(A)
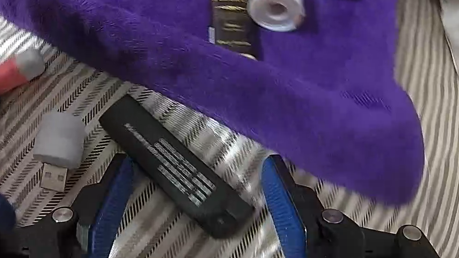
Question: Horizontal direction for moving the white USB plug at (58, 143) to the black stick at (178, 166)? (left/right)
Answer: Right

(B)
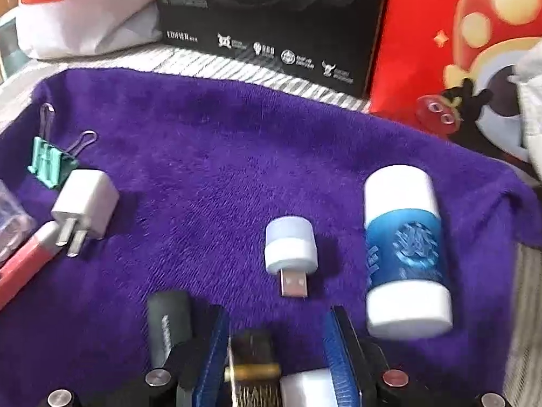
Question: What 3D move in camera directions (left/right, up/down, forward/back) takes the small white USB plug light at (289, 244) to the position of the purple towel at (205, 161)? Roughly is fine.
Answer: 5 centimeters to the left, 5 centimeters up, 5 centimeters forward

